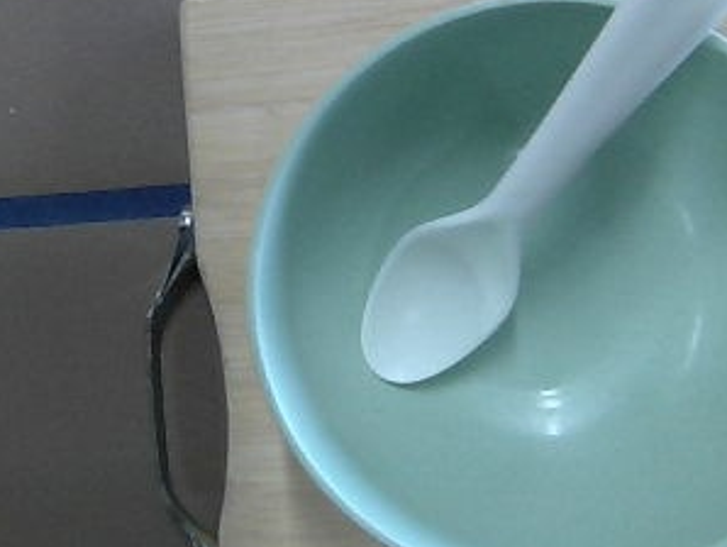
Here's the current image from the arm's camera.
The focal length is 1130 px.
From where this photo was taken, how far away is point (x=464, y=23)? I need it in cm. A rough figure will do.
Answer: Maybe 26 centimetres.
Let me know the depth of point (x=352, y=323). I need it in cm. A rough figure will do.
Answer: Around 30 centimetres.
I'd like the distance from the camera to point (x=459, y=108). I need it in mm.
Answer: 293 millimetres.
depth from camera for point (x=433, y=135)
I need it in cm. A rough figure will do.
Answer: Roughly 30 centimetres.
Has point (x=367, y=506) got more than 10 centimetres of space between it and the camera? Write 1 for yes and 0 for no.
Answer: 1
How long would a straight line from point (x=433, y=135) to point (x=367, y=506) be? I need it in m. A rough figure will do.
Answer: Roughly 0.10 metres.
